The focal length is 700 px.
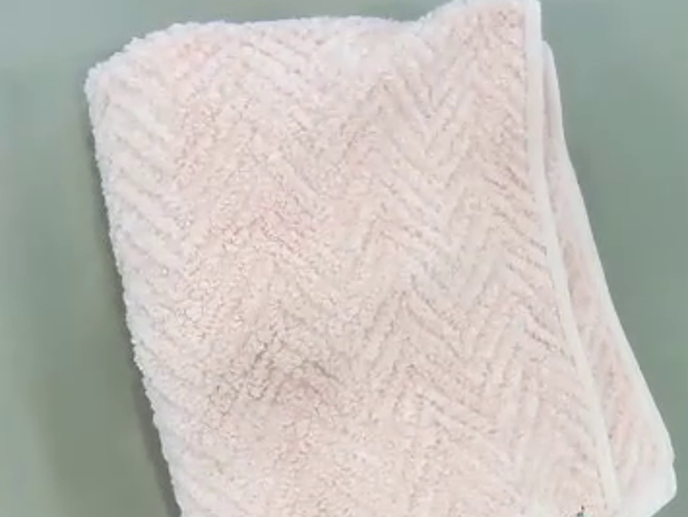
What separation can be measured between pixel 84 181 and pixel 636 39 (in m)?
0.349

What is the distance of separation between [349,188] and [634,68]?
0.260 metres

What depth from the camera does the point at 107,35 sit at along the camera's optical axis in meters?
0.294

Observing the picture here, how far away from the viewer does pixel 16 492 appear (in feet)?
0.786

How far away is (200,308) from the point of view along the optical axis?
0.236 metres

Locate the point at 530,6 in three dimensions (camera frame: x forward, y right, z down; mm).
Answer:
(280, 78, -109)

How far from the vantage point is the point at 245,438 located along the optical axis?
0.240 metres

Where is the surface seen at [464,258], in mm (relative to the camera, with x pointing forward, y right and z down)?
(267, 46, 0)

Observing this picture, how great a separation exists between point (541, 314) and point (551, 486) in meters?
0.071

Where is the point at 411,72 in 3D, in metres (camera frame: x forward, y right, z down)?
(0.266, 0.026, -0.072)

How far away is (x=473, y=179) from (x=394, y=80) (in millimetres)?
49

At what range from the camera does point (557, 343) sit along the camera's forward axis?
0.276 metres

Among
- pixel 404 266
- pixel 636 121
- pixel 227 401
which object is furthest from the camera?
pixel 636 121

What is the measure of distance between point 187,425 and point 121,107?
11.6 centimetres

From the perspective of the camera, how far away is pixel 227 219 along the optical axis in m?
0.244

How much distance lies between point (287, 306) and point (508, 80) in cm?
12.8

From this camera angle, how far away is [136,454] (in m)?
0.260

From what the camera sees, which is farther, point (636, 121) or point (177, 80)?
point (636, 121)

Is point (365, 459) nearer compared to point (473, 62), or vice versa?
point (365, 459)

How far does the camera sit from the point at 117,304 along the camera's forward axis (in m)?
0.271

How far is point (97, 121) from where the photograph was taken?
0.805 feet

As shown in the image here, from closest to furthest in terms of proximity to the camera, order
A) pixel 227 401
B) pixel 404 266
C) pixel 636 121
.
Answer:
1. pixel 227 401
2. pixel 404 266
3. pixel 636 121

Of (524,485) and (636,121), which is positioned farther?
(636,121)
